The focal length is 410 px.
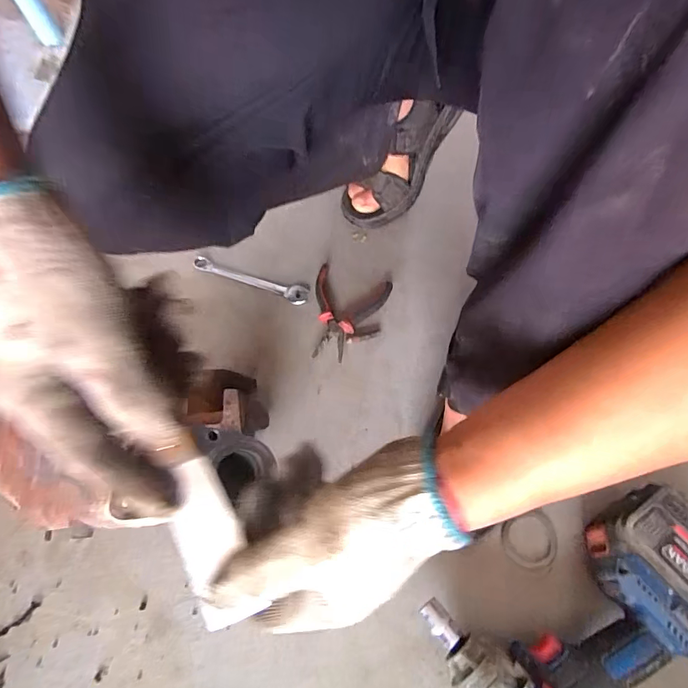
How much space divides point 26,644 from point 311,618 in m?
0.382

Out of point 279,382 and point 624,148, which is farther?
point 279,382

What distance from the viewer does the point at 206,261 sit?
2.081 ft

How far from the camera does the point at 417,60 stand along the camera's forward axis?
0.350 metres

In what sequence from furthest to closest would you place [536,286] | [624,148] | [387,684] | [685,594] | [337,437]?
1. [337,437]
2. [387,684]
3. [685,594]
4. [536,286]
5. [624,148]

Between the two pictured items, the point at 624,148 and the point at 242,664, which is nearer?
the point at 624,148

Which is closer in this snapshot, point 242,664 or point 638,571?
point 638,571

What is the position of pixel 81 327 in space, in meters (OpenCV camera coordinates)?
(-0.112, -0.004, 0.193)

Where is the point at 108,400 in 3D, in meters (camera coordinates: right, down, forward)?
(-0.107, 0.028, 0.199)

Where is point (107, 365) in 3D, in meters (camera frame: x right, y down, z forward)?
(-0.104, 0.012, 0.196)

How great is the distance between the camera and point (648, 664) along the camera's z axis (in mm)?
277

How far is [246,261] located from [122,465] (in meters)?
0.473

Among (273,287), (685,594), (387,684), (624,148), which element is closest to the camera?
(624,148)

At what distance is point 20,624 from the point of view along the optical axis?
408 mm

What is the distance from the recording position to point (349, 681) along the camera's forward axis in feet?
1.122

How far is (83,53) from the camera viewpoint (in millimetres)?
379

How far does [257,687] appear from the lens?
35.0cm

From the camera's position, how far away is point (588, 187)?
0.149 m

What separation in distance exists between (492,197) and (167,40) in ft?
0.904

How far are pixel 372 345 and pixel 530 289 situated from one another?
34.3 centimetres

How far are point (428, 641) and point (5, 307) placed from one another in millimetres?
396

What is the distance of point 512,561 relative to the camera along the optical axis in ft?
1.245

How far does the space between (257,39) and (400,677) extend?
532mm
